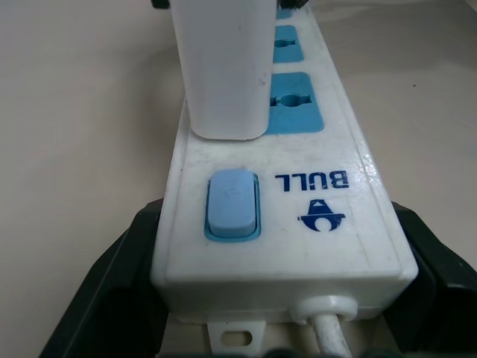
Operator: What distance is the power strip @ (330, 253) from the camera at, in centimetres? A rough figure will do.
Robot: 6 cm
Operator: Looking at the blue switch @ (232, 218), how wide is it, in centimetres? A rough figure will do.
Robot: 1 cm
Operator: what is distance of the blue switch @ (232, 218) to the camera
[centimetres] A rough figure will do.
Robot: 7 cm
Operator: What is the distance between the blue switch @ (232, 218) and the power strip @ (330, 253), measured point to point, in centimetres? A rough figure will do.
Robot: 2 cm
